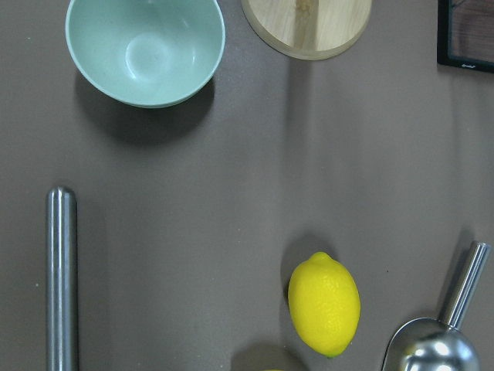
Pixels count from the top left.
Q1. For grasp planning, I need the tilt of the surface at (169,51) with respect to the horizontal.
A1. 10 degrees

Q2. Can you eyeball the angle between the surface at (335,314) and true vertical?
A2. 85 degrees

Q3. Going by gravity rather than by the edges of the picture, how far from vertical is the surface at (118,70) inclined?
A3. 58 degrees

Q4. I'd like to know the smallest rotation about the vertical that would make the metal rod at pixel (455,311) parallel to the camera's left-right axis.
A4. 67 degrees

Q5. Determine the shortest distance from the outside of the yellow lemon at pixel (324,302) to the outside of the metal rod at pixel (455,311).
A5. 11.7 centimetres

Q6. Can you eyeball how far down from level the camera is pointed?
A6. 80 degrees

